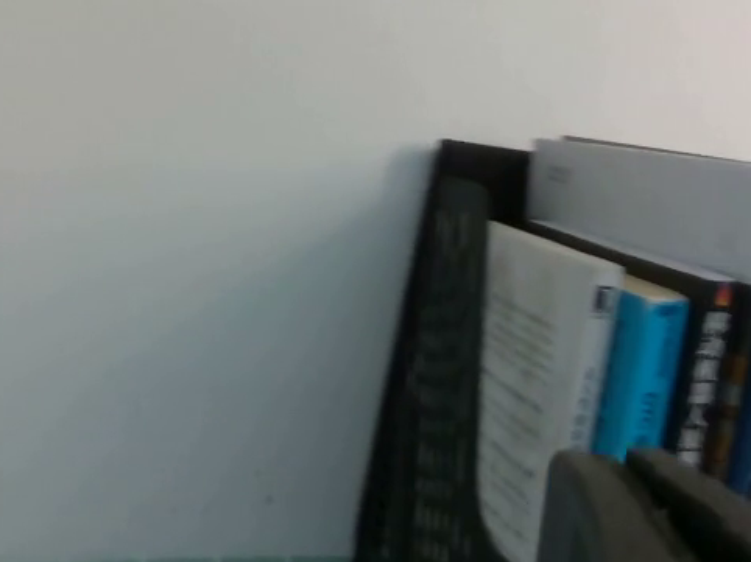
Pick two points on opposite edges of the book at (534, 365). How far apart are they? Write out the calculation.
True span ≈ 14.8 cm
Edges: (500, 550), (557, 244)
Span in the image = √((557 - 500)² + (550 - 244)²) = 311 px
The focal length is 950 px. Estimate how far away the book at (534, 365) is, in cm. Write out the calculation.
Distance = focal length × true span / span in the image = 950 × 14.8 / 311 = 45.2 cm
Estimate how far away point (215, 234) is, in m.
0.57
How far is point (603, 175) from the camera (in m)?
0.49
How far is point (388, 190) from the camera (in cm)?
58.8
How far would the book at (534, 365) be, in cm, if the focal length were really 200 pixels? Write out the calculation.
Distance = focal length × true span / span in the image = 200 × 14.8 / 311 = 9.5 cm
